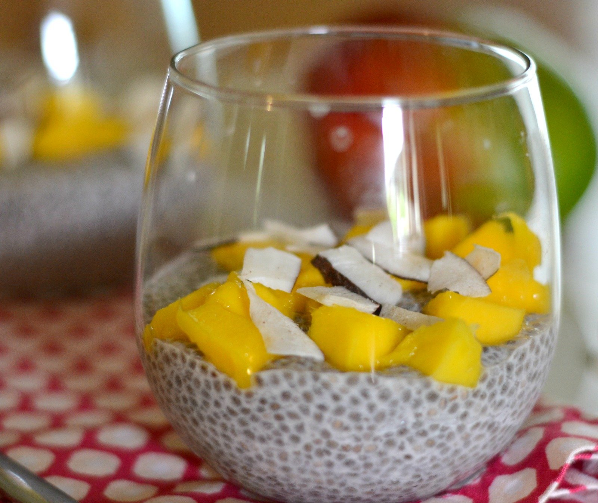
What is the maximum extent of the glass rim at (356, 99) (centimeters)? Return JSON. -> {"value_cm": 6.6}
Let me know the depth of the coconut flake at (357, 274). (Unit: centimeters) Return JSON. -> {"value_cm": 19.9}
